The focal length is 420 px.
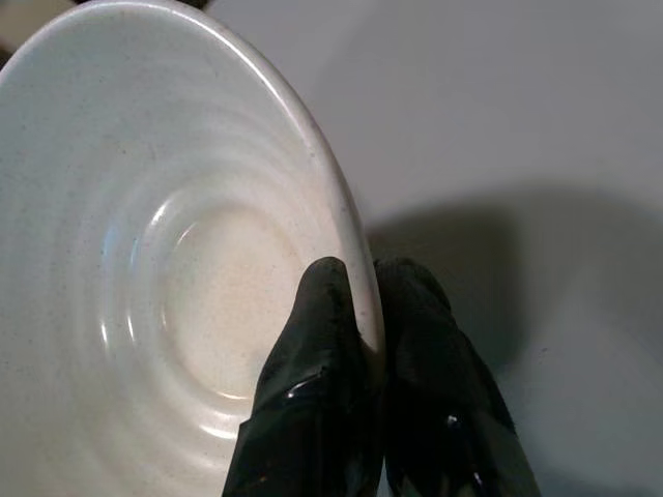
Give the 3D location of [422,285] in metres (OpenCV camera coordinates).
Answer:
(0.017, 0.008, 0.077)

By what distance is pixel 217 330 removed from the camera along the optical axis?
0.15 m

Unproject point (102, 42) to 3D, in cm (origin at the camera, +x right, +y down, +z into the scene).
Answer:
(-6.2, -5.4, 11.3)

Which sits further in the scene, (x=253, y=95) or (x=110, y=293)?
(x=110, y=293)

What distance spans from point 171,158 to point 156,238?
3.2 centimetres

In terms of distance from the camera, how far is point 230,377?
14.6cm

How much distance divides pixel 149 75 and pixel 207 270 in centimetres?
6.5

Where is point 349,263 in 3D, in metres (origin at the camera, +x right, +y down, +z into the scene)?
(0.003, 0.003, 0.070)

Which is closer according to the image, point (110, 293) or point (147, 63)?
point (147, 63)

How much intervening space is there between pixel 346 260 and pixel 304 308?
0.46 inches

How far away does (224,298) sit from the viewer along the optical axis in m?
0.14

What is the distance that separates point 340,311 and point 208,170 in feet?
0.28

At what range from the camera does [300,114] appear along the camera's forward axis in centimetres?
7.3

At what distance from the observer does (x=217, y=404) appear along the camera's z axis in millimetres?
148

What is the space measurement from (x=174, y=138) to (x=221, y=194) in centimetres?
2.3

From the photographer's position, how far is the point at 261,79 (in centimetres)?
7.6

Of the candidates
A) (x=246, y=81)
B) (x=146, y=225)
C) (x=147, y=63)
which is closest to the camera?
(x=246, y=81)

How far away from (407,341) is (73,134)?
135mm

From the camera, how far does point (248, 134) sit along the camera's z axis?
0.12 meters

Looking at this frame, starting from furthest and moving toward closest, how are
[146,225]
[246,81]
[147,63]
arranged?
[146,225]
[147,63]
[246,81]

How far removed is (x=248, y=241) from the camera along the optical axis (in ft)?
0.45

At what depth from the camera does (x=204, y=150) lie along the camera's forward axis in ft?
0.44
